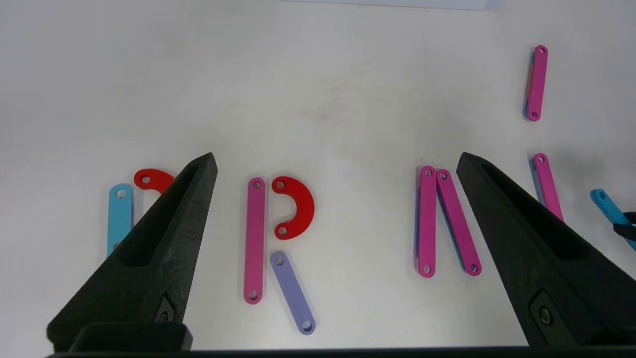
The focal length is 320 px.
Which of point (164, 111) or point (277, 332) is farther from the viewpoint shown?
point (164, 111)

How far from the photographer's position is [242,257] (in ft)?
1.087

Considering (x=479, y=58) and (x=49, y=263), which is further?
(x=479, y=58)

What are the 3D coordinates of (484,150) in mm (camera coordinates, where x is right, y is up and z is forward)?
(226, 35, 425)

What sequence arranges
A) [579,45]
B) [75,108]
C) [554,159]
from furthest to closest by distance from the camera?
[579,45] > [554,159] > [75,108]

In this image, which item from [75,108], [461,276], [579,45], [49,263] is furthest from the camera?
[579,45]

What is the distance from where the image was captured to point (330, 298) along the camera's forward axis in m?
0.339

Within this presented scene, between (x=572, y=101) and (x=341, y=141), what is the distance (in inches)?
14.83

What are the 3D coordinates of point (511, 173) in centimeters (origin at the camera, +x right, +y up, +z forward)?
(26.3, 0.4, 42.5)

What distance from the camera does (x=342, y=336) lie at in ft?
1.091

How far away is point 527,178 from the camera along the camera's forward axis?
42.8cm

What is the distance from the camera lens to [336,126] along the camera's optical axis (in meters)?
0.390

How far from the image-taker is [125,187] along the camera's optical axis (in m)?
0.314

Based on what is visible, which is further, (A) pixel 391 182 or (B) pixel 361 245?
(A) pixel 391 182

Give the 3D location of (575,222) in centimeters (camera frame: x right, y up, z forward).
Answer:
(35.0, -6.2, 42.6)

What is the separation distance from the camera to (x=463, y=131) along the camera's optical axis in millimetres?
426

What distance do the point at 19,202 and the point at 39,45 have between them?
0.171 meters

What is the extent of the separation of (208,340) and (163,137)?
212 millimetres

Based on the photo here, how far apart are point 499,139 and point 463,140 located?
56mm

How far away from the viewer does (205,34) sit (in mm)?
386

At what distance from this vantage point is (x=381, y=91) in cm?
41.6

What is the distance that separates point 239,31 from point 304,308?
1.092ft

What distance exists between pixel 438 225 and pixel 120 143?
369 mm
